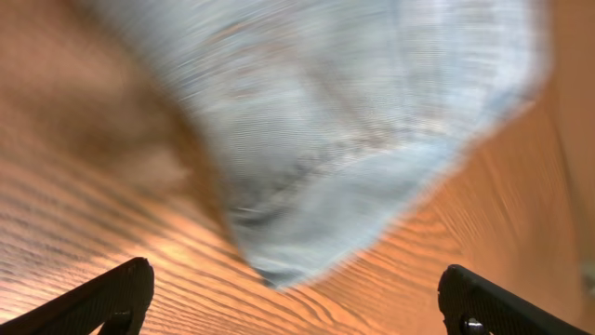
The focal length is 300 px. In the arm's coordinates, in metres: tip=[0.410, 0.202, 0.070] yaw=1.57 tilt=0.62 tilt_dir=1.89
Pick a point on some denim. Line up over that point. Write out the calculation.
Denim: pixel (280, 87)
Going straight down, the gripper lands at: (209, 195)
Offset right in the image ≈ 0.044 m
Offset up in the image ≈ 0.055 m
Image right, in the arm's axes = (cos(yaw), sin(yaw)) = (cos(1.57), sin(1.57)) = (0.001, 1.000)
Image up, in the arm's axes = (-sin(yaw), cos(yaw)) = (-1.000, 0.001)
Move = offset right × image right + offset up × image up = 0.044 × (0.001, 1.000) + 0.055 × (-1.000, 0.001) = (-0.055, 0.044) m
Target = tip + move = (0.410, 0.202) + (-0.055, 0.044) = (0.355, 0.246) m
Length of the move = √((-0.055)² + 0.044²) = 0.070 m
Lined up before the move (within 0.02 m)? 0.070 ≥ 0.02, so no
